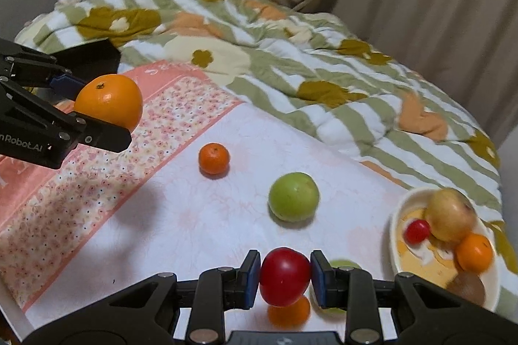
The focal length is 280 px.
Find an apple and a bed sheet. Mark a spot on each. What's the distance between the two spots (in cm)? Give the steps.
Apple: at (294, 196), depth ≈ 27.2 cm
Bed sheet: at (301, 67), depth ≈ 80.7 cm
Gap across the image ≈ 40.2 cm
Depth gap = 80.7 − 27.2 = 53.5 cm
Total distance = √(gap across the image² + depth gap²) = √(40.2² + 53.5²) = 66.9 cm
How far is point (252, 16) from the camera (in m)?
0.908
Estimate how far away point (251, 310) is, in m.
0.236
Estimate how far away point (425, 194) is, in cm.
33.5
